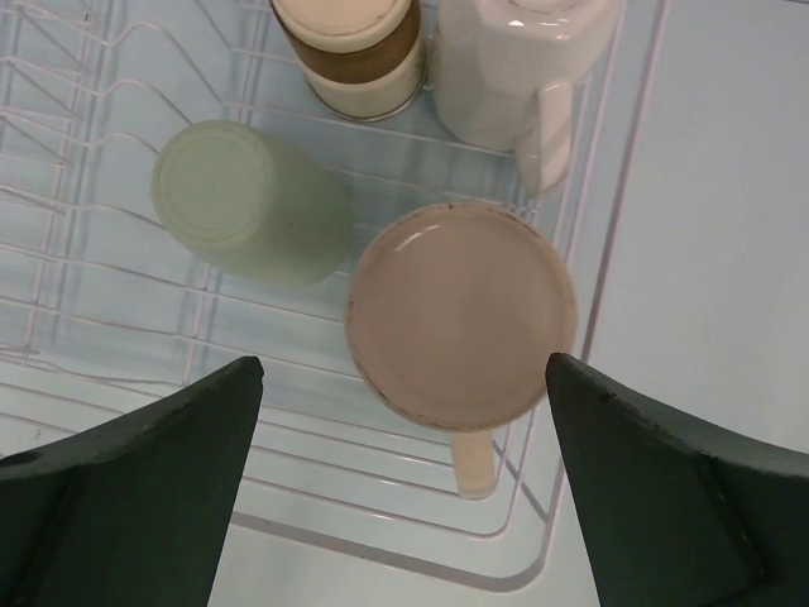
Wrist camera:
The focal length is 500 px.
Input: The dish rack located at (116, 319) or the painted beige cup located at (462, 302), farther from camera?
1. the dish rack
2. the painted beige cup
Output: 1
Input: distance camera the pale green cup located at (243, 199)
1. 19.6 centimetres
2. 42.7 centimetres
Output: 1
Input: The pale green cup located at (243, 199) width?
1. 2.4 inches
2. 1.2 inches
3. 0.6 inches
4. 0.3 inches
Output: 1
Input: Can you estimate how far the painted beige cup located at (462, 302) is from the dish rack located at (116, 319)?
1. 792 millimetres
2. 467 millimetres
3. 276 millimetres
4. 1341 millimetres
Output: 3
